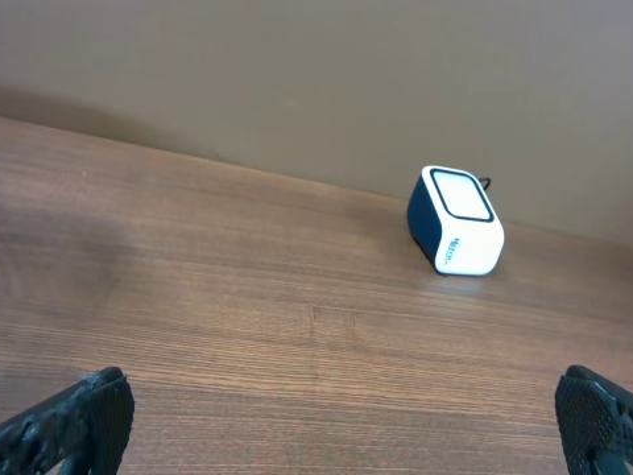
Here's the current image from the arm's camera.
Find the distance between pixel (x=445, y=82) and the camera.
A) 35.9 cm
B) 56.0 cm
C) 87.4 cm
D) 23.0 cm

B

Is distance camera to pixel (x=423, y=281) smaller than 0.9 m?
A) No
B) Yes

B

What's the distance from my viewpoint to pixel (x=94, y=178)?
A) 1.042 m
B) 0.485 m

B

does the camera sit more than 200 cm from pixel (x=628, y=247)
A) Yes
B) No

B

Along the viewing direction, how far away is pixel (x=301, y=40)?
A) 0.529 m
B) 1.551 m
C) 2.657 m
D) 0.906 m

A

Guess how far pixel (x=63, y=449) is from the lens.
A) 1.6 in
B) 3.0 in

B

